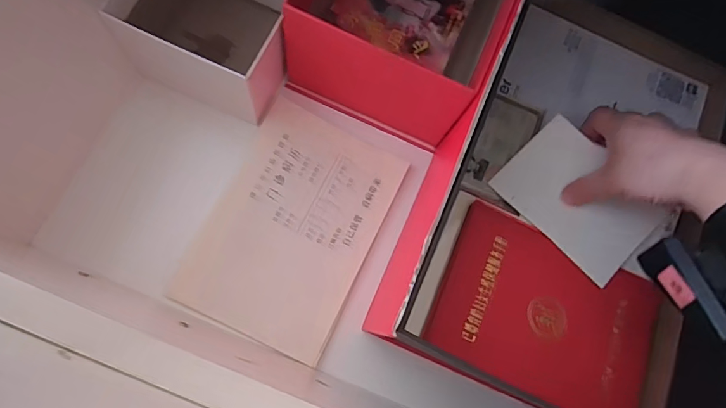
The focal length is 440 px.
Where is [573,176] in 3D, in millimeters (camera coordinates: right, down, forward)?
(179, -23, 372)

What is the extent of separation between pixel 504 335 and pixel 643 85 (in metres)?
0.278

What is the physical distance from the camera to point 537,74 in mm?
416

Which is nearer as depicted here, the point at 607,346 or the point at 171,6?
the point at 607,346

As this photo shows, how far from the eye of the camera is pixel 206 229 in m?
0.359

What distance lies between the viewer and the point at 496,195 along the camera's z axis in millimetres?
375

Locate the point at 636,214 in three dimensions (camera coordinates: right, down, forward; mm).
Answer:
(223, 9, 358)

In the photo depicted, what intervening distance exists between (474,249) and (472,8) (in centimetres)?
23.4

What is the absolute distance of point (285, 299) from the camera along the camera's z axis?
0.354 meters

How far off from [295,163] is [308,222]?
0.053 metres

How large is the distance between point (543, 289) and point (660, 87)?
237 millimetres

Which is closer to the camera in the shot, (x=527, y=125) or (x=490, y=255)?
(x=490, y=255)

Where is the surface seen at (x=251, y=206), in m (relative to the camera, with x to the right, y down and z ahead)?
(-0.094, 0.002, 0.367)

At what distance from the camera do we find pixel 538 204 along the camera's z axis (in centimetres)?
37.2

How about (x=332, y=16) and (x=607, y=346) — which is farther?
(x=332, y=16)

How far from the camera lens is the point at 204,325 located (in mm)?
336

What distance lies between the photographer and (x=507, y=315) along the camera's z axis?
34.3cm

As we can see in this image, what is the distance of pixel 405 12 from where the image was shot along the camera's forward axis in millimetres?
412

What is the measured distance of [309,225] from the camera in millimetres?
369

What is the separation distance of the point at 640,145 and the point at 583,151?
6.4cm

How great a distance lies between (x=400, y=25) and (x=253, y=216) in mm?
222
